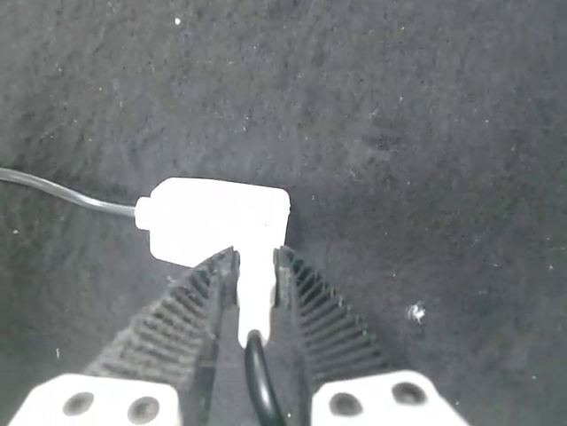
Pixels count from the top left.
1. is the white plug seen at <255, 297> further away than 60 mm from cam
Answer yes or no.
yes
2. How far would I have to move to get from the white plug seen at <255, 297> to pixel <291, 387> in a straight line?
Roughly 7.3 cm.
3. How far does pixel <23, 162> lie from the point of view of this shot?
15.9 cm from the camera.
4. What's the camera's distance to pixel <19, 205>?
It's roughly 16.3 cm from the lens.
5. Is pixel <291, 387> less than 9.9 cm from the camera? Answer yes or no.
no
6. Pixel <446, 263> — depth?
Roughly 15.6 cm from the viewpoint.
